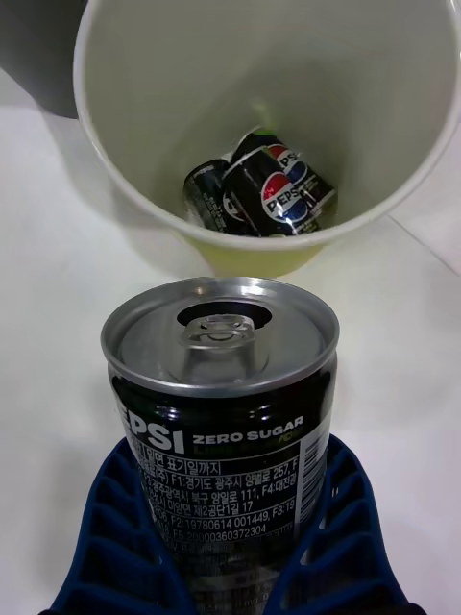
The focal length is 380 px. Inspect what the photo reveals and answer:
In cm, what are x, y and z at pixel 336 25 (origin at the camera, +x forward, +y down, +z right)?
(26.4, -20.2, 7.8)

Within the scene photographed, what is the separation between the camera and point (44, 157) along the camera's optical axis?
44.6 cm

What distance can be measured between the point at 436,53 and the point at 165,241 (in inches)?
11.55

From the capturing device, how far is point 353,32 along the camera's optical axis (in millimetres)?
259

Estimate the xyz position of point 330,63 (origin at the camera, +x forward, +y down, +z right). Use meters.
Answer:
(0.293, -0.194, 0.082)

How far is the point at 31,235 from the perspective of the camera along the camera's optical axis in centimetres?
43.4

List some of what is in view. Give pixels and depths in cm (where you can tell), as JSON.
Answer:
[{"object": "can", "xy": [221, 385]}, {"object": "green bin", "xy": [144, 106], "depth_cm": 29.1}]

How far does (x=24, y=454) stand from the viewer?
398mm

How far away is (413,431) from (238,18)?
405 mm

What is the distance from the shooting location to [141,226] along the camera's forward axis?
429 millimetres

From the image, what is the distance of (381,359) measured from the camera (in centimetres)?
39.8

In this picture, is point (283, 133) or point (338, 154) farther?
point (283, 133)

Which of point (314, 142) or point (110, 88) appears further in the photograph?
point (314, 142)

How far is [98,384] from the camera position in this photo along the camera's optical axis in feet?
1.340

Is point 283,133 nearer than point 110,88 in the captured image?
No

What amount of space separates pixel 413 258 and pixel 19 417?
1.508 feet

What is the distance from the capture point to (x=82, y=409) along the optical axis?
40.5 centimetres

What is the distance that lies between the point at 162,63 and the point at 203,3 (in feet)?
0.157
